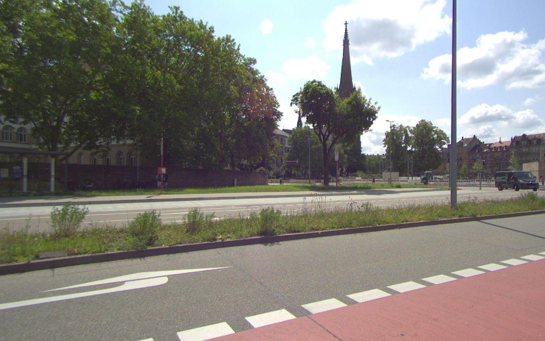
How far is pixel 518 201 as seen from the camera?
1383 cm

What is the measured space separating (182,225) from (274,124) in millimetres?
39879

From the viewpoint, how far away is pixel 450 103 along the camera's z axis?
12173 mm

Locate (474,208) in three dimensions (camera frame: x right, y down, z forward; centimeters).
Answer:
(713, 129, 1152)

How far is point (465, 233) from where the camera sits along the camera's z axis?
7.91 m

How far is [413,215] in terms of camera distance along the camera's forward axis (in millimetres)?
9806

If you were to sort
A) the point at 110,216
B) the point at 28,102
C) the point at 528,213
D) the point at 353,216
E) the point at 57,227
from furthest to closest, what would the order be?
the point at 28,102 → the point at 528,213 → the point at 110,216 → the point at 353,216 → the point at 57,227

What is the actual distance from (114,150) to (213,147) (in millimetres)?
21412

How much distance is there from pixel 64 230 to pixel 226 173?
4095cm

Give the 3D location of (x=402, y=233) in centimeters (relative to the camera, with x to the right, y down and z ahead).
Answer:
(313, 145, 785)

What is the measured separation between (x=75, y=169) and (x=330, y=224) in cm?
2798

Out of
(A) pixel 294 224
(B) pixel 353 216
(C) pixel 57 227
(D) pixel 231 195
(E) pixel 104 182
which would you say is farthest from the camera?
(E) pixel 104 182

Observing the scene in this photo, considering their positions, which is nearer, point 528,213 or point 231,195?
point 528,213

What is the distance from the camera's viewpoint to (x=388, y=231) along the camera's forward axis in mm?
7991

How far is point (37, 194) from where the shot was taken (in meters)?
18.4

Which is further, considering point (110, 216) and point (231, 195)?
point (231, 195)

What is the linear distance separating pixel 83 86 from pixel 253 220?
28608mm

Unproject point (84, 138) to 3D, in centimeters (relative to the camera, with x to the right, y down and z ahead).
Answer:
(-1985, -323, 3438)

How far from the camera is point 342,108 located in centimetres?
3362

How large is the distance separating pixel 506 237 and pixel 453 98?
20.6 ft

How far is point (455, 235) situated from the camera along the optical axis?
7.64 metres

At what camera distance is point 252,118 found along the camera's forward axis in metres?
45.7

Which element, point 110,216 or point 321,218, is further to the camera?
point 110,216
